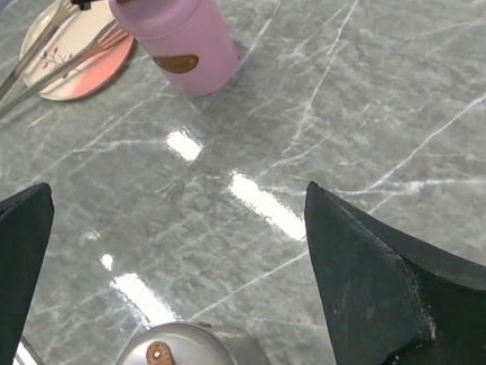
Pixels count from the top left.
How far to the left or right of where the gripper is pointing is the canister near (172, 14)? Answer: left by 0.017 metres
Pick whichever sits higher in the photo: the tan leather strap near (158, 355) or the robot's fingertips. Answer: the robot's fingertips
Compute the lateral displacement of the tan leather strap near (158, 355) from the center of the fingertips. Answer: left by 0.020 metres
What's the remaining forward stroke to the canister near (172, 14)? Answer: 0.318 metres
